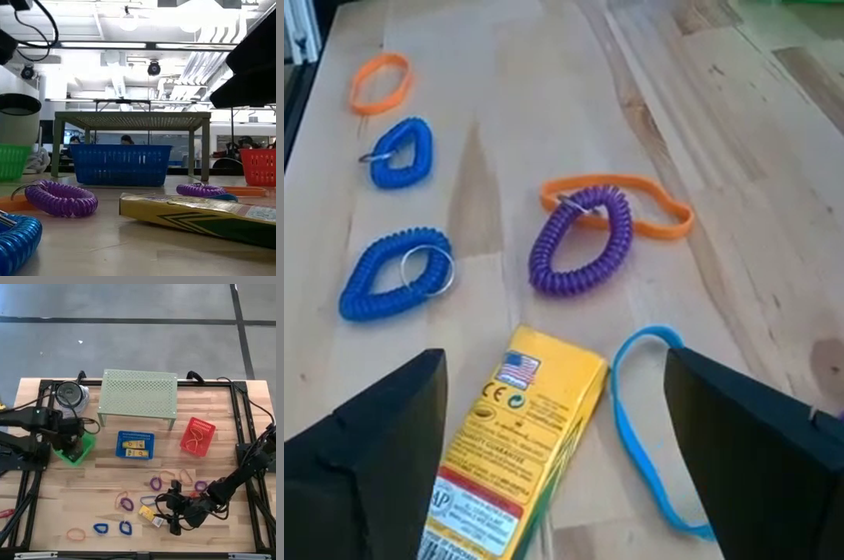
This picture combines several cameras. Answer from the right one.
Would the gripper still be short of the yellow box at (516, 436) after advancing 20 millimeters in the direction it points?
Yep.
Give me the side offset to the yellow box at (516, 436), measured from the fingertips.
Left: 11 millimeters.
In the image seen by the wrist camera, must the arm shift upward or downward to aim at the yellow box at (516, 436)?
Down.
